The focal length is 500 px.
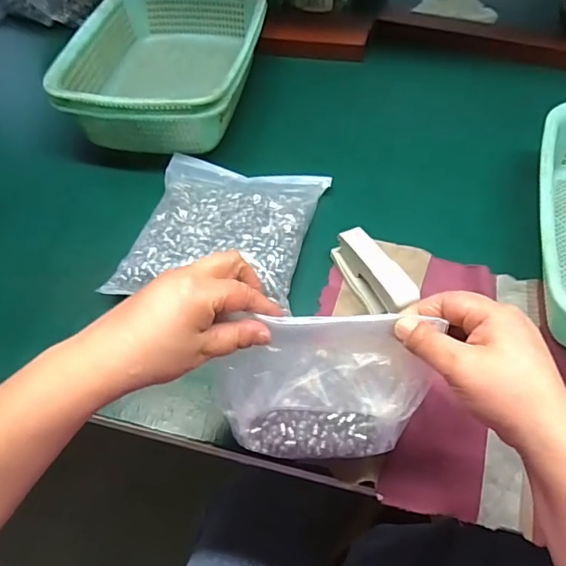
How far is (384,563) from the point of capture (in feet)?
2.342

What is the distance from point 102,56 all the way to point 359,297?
456mm

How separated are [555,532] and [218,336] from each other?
0.226 m

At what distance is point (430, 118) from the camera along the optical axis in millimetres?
702

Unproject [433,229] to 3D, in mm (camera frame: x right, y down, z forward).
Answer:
(174, -61, 598)

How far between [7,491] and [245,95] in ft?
1.807

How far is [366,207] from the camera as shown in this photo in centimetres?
59.3

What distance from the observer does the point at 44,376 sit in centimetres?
27.4

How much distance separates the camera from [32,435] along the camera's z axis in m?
0.262

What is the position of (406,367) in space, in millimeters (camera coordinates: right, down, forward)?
(83, 58, 340)

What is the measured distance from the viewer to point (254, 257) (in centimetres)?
47.3

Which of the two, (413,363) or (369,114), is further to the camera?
(369,114)

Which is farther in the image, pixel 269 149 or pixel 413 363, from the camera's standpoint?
pixel 269 149

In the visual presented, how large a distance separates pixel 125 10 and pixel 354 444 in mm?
658

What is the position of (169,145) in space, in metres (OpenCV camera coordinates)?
(-0.133, -0.159, 0.599)

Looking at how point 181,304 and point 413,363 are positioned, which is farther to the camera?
point 413,363

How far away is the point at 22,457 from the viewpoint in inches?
10.39

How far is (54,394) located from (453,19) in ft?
2.600

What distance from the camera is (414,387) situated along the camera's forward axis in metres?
0.339

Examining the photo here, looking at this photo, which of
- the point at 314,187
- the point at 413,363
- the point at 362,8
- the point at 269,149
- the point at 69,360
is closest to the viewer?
the point at 69,360

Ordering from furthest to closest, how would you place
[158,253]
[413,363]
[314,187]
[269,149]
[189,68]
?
[189,68], [269,149], [314,187], [158,253], [413,363]

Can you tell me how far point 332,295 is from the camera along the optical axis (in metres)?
0.499

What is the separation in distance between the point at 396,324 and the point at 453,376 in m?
0.052
